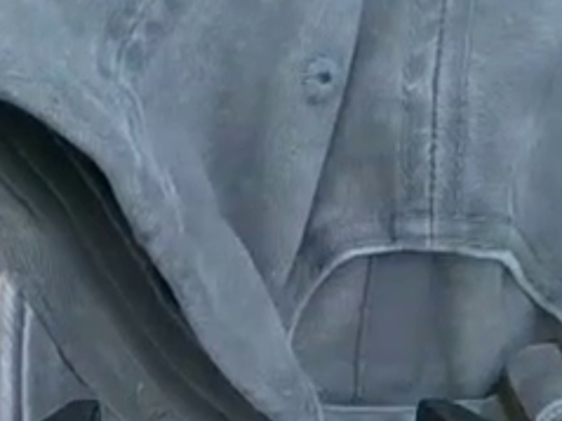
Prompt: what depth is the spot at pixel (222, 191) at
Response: 14.8 centimeters.

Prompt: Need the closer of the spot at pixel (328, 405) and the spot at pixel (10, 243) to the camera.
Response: The spot at pixel (10, 243).

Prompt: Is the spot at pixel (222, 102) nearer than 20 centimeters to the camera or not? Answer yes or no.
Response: Yes.

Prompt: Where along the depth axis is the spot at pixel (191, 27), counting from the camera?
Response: 14.6 centimeters.

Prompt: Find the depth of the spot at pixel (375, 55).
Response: 15.7 centimeters.

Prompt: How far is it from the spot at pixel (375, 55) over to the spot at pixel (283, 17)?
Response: 2.0 centimeters.

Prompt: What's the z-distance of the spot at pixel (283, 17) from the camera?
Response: 15.2 centimeters.

